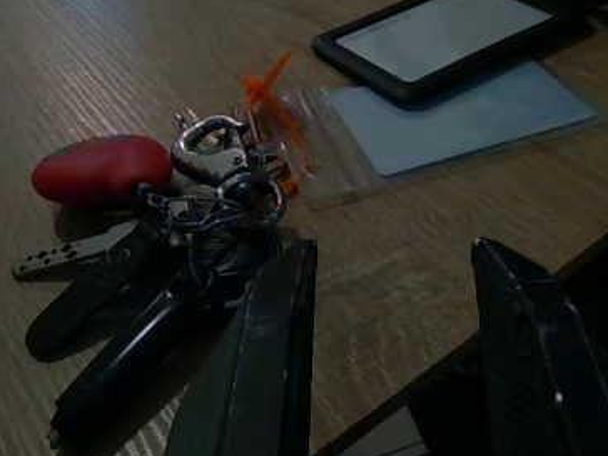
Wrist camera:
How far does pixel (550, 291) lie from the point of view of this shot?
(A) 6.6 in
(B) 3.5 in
(B) 3.5 in
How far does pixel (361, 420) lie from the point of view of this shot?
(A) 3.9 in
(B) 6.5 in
(B) 6.5 in
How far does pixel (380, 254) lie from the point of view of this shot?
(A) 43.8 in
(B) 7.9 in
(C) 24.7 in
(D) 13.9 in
(B) 7.9 in
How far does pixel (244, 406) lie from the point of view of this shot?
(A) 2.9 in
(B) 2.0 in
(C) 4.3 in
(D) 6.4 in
(A) 2.9 in
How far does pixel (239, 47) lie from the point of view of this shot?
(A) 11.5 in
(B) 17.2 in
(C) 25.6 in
(A) 11.5 in
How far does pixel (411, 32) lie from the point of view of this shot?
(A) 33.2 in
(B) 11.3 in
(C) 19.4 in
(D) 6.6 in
(B) 11.3 in
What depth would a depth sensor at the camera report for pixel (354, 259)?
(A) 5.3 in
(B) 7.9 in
(B) 7.9 in
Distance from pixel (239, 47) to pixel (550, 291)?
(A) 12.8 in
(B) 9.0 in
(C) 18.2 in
(B) 9.0 in
